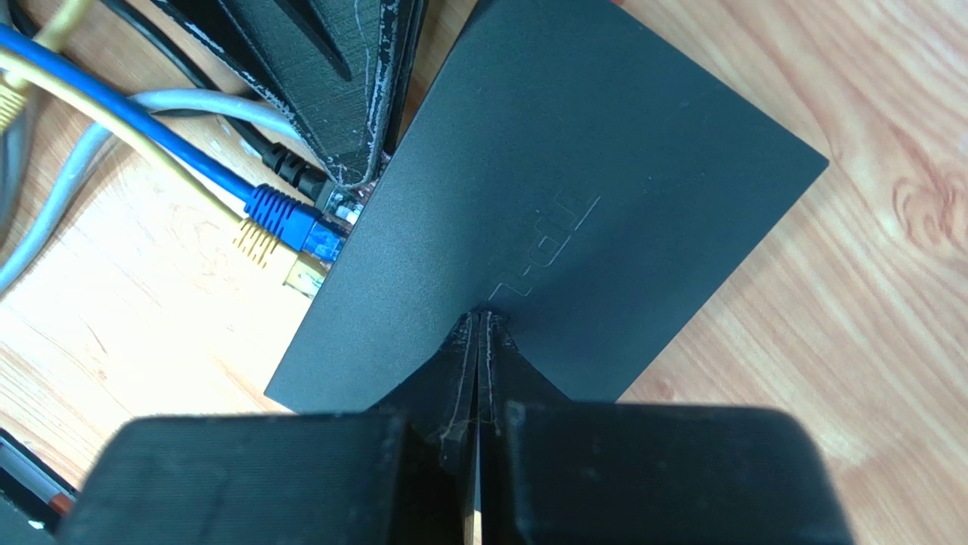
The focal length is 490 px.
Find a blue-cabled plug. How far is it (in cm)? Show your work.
Position in the image: (287, 216)
Opposite edges: (285, 243), (304, 203)
Apparent span = √((304 - 285)² + (243 - 203)²) = 44 px
Actual span ≈ 1.5 cm
Depth = focal length · actual span / apparent span = 490 · 1.5 / 44 = 16.7 cm
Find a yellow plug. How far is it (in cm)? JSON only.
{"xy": [297, 271], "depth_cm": 16.6}
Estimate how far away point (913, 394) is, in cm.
16.8
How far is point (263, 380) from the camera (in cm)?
21.1
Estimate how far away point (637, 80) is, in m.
0.127
